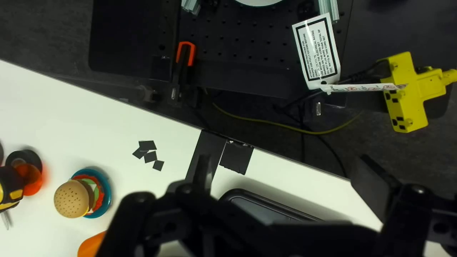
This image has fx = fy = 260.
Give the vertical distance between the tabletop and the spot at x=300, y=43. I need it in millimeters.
60
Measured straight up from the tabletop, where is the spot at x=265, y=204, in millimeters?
27
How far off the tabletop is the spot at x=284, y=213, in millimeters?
26
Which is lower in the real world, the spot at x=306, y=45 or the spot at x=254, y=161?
spot at x=254, y=161
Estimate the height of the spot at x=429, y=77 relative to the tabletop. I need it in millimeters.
37
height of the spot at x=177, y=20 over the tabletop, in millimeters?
19
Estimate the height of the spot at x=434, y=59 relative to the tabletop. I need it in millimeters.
0
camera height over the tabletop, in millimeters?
445
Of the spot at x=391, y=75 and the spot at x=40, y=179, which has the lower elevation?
spot at x=40, y=179
